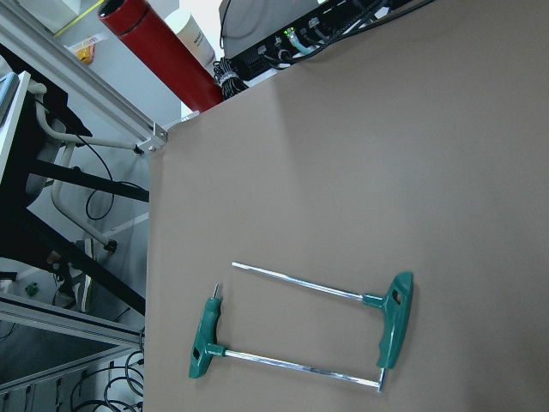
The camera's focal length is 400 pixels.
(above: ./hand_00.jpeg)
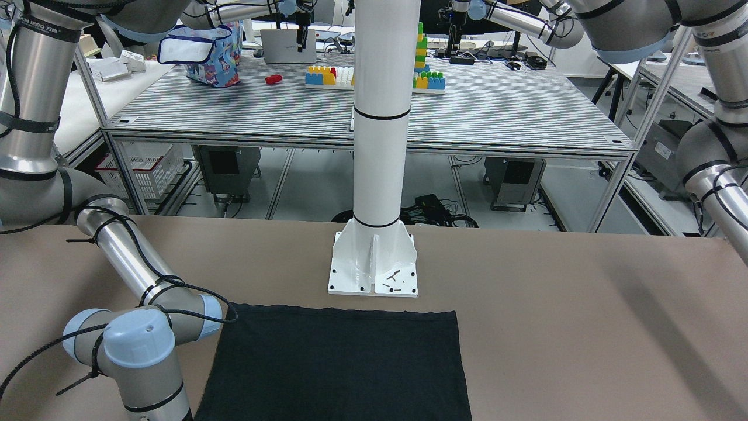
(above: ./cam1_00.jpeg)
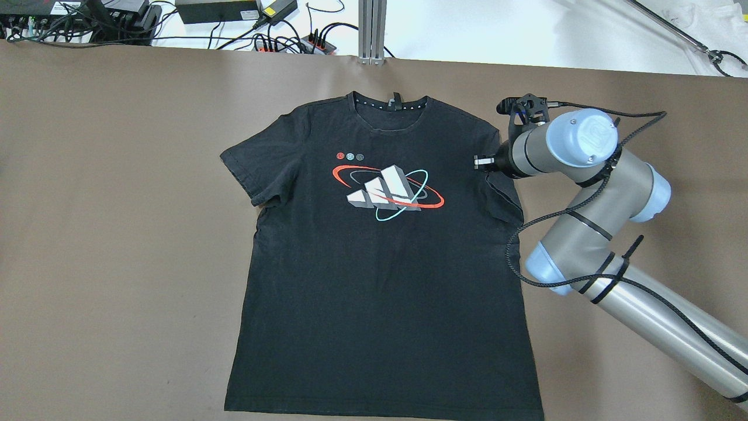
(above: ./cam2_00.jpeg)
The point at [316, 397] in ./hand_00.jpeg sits 34 cm from the camera.
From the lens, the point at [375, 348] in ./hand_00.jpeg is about 34 cm away.
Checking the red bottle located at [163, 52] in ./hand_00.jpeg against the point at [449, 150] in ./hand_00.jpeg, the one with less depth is the point at [449, 150] in ./hand_00.jpeg.
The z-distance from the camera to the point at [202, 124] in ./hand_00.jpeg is 58 cm.
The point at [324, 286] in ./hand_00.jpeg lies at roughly 38 cm from the camera.
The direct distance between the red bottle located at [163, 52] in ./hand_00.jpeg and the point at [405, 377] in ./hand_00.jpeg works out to 51 cm.
